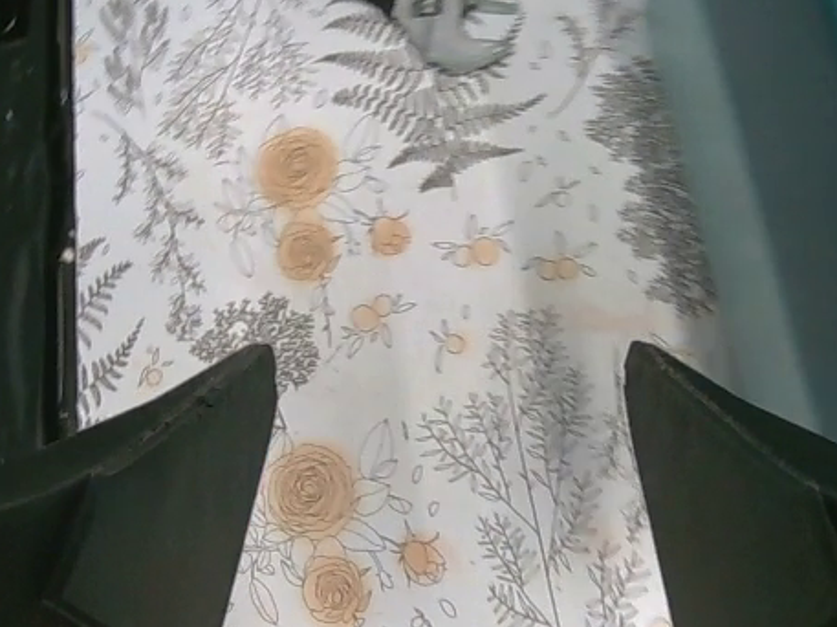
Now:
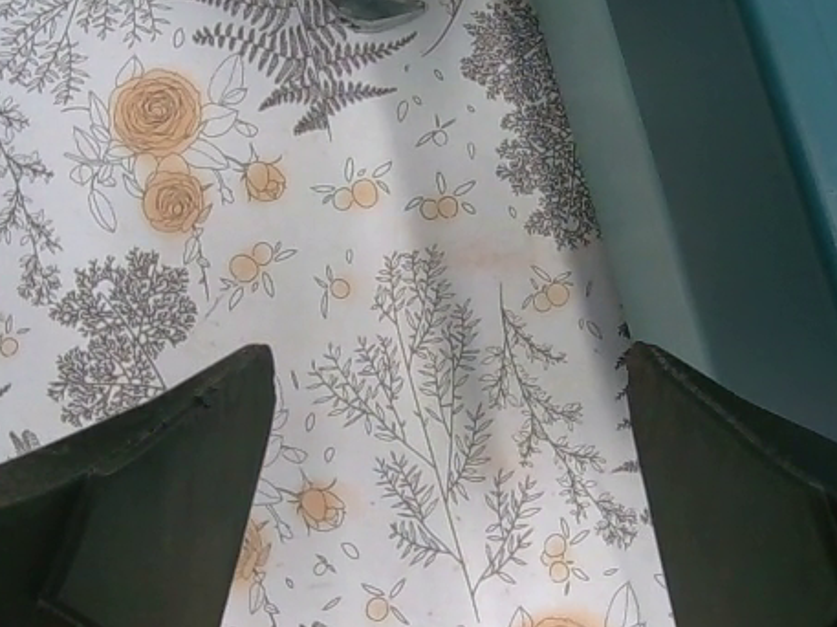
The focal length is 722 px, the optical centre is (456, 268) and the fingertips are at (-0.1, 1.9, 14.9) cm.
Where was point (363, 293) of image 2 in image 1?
[477, 350]
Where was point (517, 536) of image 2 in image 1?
[620, 616]
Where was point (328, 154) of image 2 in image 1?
[452, 212]
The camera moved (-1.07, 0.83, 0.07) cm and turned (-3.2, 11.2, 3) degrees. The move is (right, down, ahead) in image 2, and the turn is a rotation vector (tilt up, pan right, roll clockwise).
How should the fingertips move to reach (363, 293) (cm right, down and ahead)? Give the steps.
Match in image 1: (477, 350)
Lens distortion: small
With the camera's turn undone = (477, 350) rotated by (3.2, -11.2, -3) degrees = (338, 313)
Shift in x = 338 - 363 = -25 px
Pixels from centre = 338 - 456 = -118 px
Depth = (focal length * move right - pixels from centre * move ahead) / shift = (722 * (-1.07) - (-118) * 0.07) / (-25) = (-772.54 - (-8.26)) / (-25) = -764.28 / (-25) = 30.6 cm
Right of the camera = (x - centre x) * depth / focal length = (363 - 456) * 30.6 / 722 = -3.9 cm
Down from the camera = (y - centre y) * depth / focal length = (293 - 268) * 30.6 / 722 = 1.1 cm
From the fingertips = (right, down, depth) - fingertips = (-3.9, 1.1, 30.6) - (-0.1, 1.9, 14.9) = (-3.8, -0.8, 15.7) cm
Between the fingers? no
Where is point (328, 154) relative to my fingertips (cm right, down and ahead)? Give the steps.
Match in image 1: (452, 212)
Lens distortion: small
With the camera's turn undone = (452, 212) rotated by (3.2, -11.2, -3) degrees = (304, 174)
Shift in x = 304 - 328 = -24 px
Pixels from centre = 304 - 456 = -152 px
Depth = (focal length * move right - pixels from centre * move ahead) / shift = (722 * (-1.07) - (-152) * 0.07) / (-24) = (-772.54 - (-10.64)) / (-24) = -761.9 / (-24) = 31.7 cm
Right of the camera = (x - centre x) * depth / focal length = (328 - 456) * 31.7 / 722 = -5.6 cm
Down from the camera = (y - centre y) * depth / focal length = (154 - 268) * 31.7 / 722 = -5.0 cm
From the fingertips = (right, down, depth) - fingertips = (-5.6, -5.0, 31.7) - (-0.1, 1.9, 14.9) = (-5.5, -6.9, 16.8) cm
Between the fingers? no
